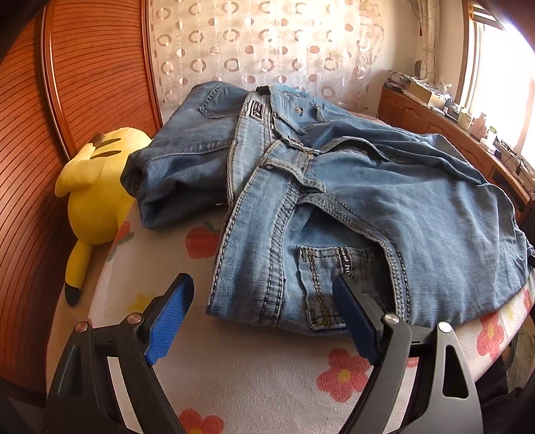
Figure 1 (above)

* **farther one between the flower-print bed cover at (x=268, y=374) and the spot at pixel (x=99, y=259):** the spot at pixel (x=99, y=259)
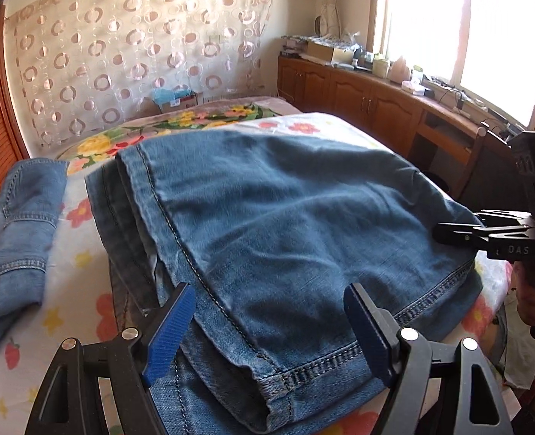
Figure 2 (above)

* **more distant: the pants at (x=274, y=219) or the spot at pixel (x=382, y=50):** the spot at pixel (x=382, y=50)
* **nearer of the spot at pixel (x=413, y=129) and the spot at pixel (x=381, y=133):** the spot at pixel (x=413, y=129)
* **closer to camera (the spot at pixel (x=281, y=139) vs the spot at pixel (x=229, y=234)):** the spot at pixel (x=229, y=234)
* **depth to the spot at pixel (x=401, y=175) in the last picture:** 217mm
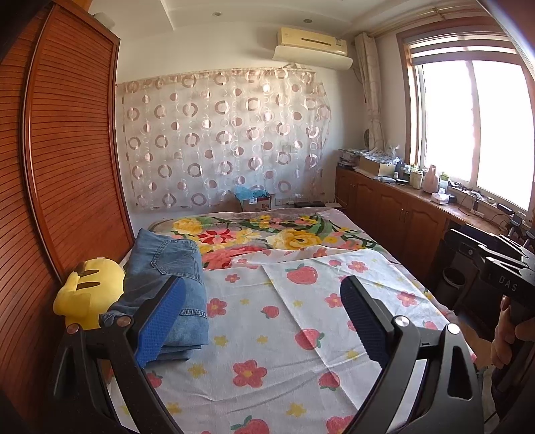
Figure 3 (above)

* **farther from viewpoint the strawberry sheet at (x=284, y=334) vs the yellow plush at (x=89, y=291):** the yellow plush
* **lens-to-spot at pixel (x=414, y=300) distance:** 357mm
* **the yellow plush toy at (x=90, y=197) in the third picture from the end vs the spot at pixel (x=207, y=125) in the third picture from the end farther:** the yellow plush toy at (x=90, y=197) in the third picture from the end
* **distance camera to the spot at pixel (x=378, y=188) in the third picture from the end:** 164mm
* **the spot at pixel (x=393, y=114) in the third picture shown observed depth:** 1546mm
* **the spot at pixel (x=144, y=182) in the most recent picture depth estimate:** 1863mm
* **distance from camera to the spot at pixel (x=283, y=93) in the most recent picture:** 1760mm
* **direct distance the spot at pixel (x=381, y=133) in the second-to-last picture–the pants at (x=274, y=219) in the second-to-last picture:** 1415mm
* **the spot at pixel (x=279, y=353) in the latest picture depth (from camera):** 287mm
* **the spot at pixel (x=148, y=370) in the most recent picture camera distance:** 241mm
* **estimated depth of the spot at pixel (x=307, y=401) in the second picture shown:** 89mm
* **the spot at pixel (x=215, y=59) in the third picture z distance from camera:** 1516mm
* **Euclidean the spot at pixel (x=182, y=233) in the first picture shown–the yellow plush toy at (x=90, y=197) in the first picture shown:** 318mm
